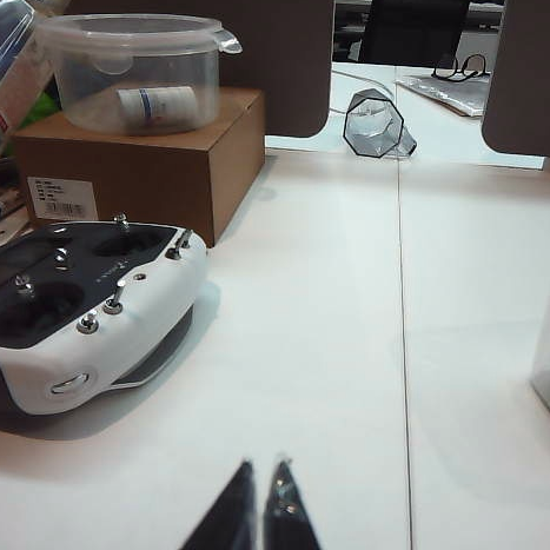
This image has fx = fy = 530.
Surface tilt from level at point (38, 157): 90 degrees
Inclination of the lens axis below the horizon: 31 degrees
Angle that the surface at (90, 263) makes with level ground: 6 degrees
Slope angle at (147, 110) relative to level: 83 degrees
